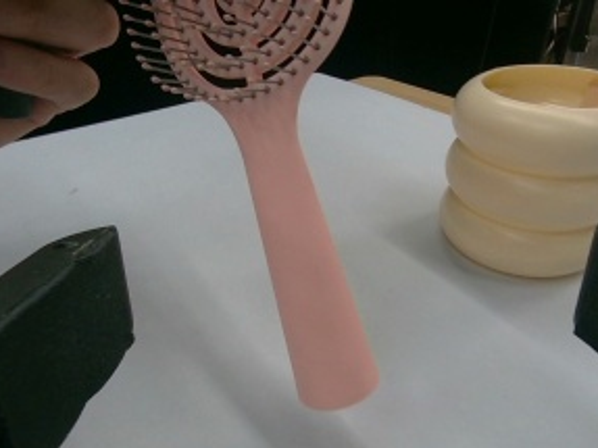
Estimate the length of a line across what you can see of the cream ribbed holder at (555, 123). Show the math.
Real size ≈ 12.9 cm
Opposite edges: (534, 275), (562, 66)
Size in pixels = √((562 − 534)² + (275 − 66)²) = 211 px
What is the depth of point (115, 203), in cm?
35.4
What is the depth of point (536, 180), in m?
0.23
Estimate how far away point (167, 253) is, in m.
0.30
